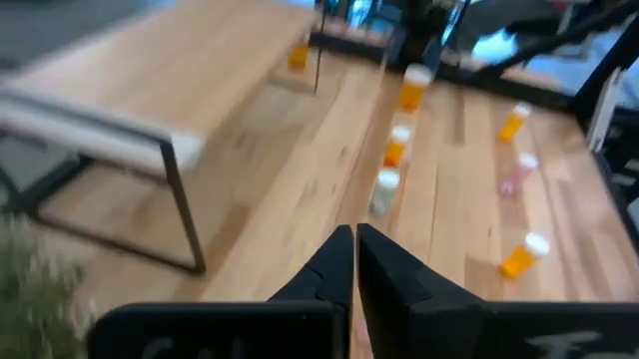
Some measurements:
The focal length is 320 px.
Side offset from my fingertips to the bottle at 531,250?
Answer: 21.9 cm to the right.
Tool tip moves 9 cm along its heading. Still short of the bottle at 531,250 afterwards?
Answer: Yes.
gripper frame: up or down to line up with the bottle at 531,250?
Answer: Down.
